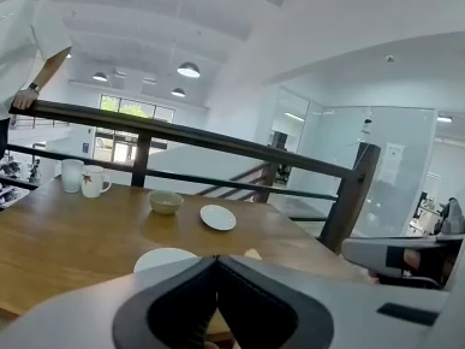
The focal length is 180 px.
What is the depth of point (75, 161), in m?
0.52
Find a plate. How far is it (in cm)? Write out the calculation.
Location: (221, 219)
Edges: (201, 209), (234, 225)
Apparent span = sqrt((234 - 201)**2 + (225 - 209)**2) = 37 px
True span ~ 12.9 cm
Distance = focal length * true span / apparent span = 180 * 12.9 / 37 = 62.8 cm
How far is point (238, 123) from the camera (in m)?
3.86
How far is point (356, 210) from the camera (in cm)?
134.7
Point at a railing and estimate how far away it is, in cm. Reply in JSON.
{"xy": [355, 181], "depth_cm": 128.7}
